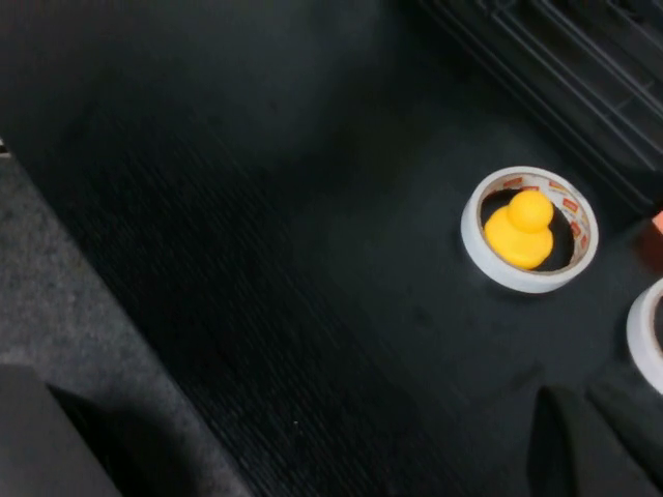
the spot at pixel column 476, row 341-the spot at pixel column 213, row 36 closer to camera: The spot at pixel column 476, row 341
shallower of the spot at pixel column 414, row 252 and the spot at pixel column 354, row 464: The spot at pixel column 354, row 464
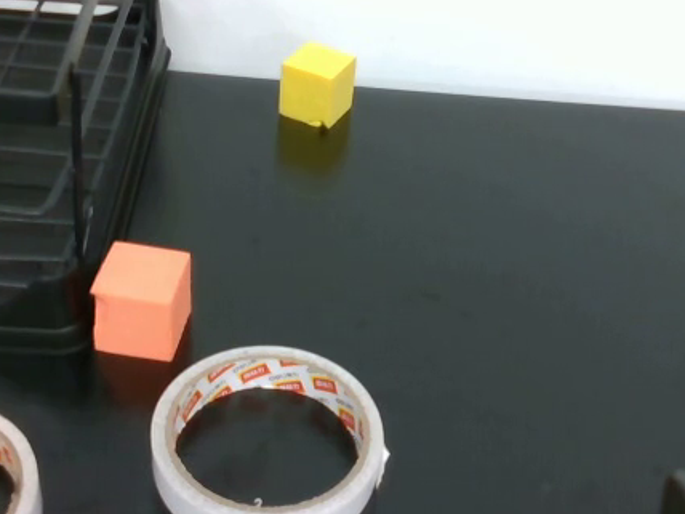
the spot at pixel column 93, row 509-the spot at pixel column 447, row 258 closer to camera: The spot at pixel column 93, row 509
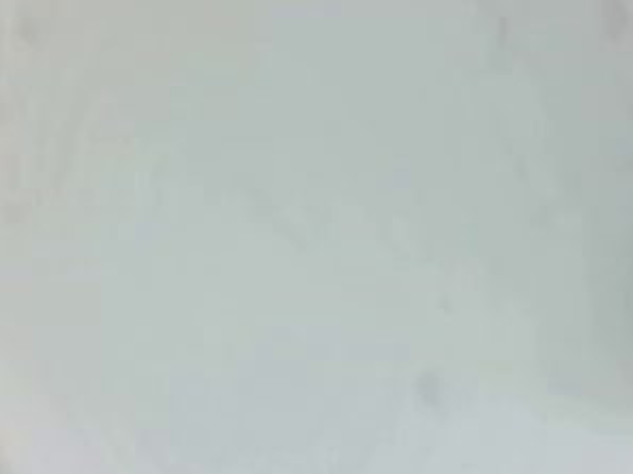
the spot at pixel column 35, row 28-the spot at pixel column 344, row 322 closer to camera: The spot at pixel column 344, row 322
